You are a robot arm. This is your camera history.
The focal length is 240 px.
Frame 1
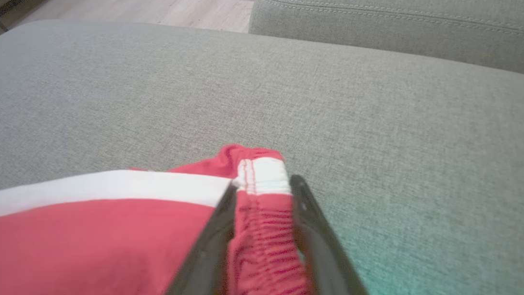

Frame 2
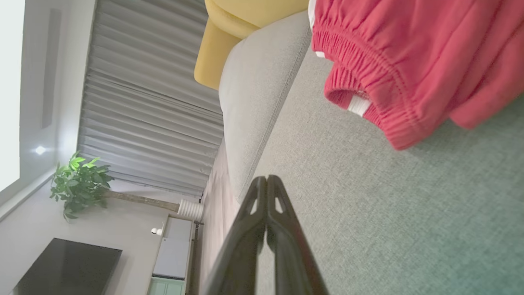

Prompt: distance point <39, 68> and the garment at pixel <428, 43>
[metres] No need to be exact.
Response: 3.74

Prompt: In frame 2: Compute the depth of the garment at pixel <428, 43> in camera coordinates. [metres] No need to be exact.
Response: 0.11

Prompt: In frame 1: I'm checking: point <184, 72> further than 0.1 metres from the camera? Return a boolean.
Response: True

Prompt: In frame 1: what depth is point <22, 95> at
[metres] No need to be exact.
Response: 0.25

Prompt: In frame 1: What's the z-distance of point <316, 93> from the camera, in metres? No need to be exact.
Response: 0.18

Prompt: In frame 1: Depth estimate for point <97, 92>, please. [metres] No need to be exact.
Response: 0.22

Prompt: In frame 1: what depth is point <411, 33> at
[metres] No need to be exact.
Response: 0.30

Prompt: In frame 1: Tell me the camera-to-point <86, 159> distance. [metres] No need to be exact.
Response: 0.17

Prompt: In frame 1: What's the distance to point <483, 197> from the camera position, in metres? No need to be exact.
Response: 0.11

